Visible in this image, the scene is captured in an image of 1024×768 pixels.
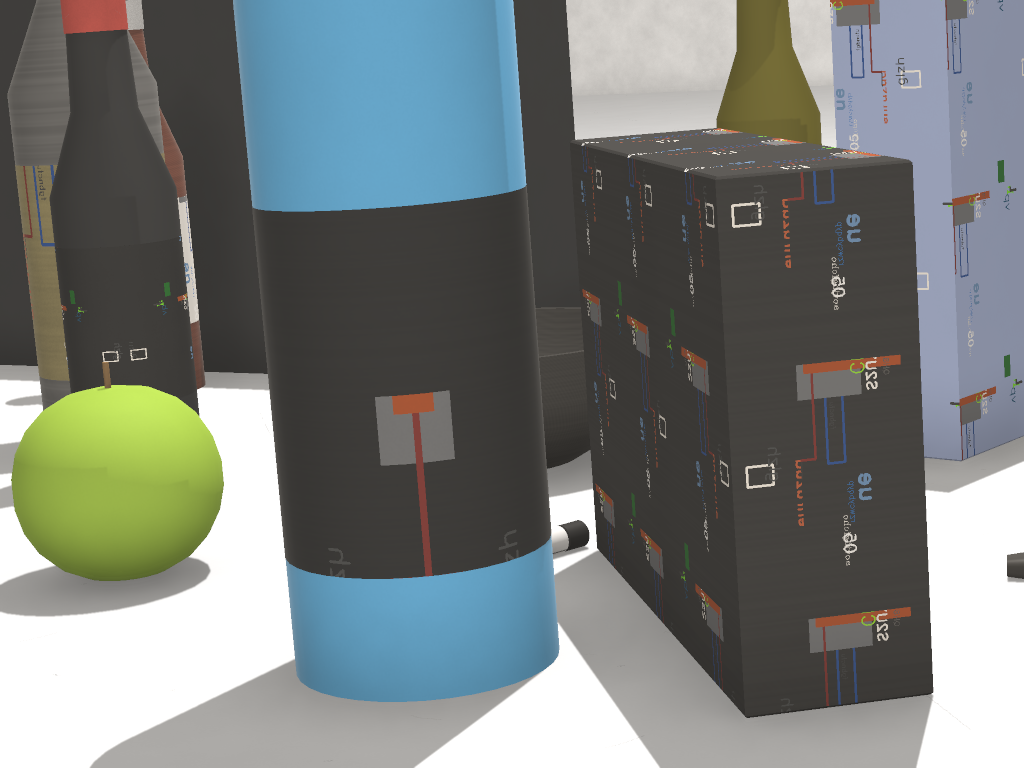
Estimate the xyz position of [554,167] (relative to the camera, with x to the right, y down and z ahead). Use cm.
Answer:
(2.8, -14.3, 139.4)

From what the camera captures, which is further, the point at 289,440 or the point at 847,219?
the point at 289,440

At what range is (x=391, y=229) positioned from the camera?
637mm

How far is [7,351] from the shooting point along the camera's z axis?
1.414 meters

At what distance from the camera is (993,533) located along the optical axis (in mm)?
810

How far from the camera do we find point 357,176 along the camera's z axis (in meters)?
0.634

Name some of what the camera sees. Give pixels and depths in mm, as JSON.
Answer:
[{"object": "box", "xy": [760, 407], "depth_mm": 610}]

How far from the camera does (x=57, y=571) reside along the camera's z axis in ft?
2.814

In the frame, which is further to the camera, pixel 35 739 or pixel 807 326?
pixel 35 739

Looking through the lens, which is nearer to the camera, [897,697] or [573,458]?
[897,697]

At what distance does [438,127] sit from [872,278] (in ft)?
0.449

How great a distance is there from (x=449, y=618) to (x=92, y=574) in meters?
0.213

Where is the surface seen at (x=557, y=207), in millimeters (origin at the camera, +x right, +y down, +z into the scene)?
(30, -117, 1399)

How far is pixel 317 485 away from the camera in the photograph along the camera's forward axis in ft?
2.167

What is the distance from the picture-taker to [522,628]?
2.211 feet

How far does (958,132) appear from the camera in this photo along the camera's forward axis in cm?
91.2

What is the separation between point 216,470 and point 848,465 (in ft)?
0.988

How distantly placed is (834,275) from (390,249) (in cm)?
13.3
